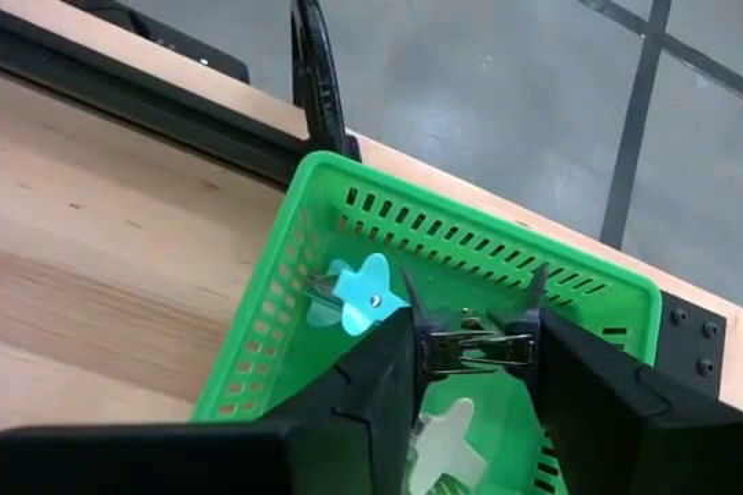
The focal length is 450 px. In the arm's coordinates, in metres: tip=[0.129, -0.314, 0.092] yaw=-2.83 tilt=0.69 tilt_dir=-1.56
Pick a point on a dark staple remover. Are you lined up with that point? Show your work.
Dark staple remover: at (472, 349)
Where the gripper would land if lowered straight down: (480, 323)
Error right in the image ≈ -0.006 m
Error up in the image ≈ -0.008 m
Image right, in the arm's axes = (cos(yaw), sin(yaw)) = (cos(-2.83), sin(-2.83)) = (-0.952, -0.307)
Image up, in the arm's axes = (-sin(yaw), cos(yaw)) = (0.307, -0.952)
Move = error right * image right + error up * image up = -0.006 * (-0.952, -0.307) + (-0.008) * (0.307, -0.952) = (0.003, 0.009) m
New position = tip + move = (0.129, -0.314) + (0.003, 0.009) = (0.132, -0.305) m
Distance to move = sqrt(0.003^2 + 0.009^2) = 0.009 m
Lined up (within 0.02 m)? 0.009 < 0.02, so yes
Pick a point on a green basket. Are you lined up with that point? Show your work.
Green basket: at (284, 316)
Where the gripper would land if lowered straight down: (480, 323)
Error right in the image ≈ -0.052 m
Error up in the image ≈ 0.011 m
Image right, in the arm's axes = (cos(yaw), sin(yaw)) = (cos(-2.83), sin(-2.83)) = (-0.952, -0.307)
Image up, in the arm's axes = (-sin(yaw), cos(yaw)) = (0.307, -0.952)
Move = error right * image right + error up * image up = -0.052 * (-0.952, -0.307) + 0.011 * (0.307, -0.952) = (0.053, 0.005) m
New position = tip + move = (0.129, -0.314) + (0.053, 0.005) = (0.182, -0.309) m
Distance to move = sqrt(0.053^2 + 0.005^2) = 0.053 m
Lined up (within 0.02 m)? 0.053 >= 0.02, so no
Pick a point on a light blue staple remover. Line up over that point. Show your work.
Light blue staple remover: at (361, 299)
Where the gripper would land if lowered straight down: (480, 323)
Error right in the image ≈ -0.023 m
Error up in the image ≈ 0.019 m
Image right, in the arm's axes = (cos(yaw), sin(yaw)) = (cos(-2.83), sin(-2.83)) = (-0.952, -0.307)
Image up, in the arm's axes = (-sin(yaw), cos(yaw)) = (0.307, -0.952)
Move = error right * image right + error up * image up = -0.023 * (-0.952, -0.307) + 0.019 * (0.307, -0.952) = (0.028, -0.011) m
New position = tip + move = (0.129, -0.314) + (0.028, -0.011) = (0.157, -0.325) m
Distance to move = sqrt(0.028^2 + (-0.011)^2) = 0.030 m
Lined up before moving (within 0.02 m)? 0.030 >= 0.02, so no
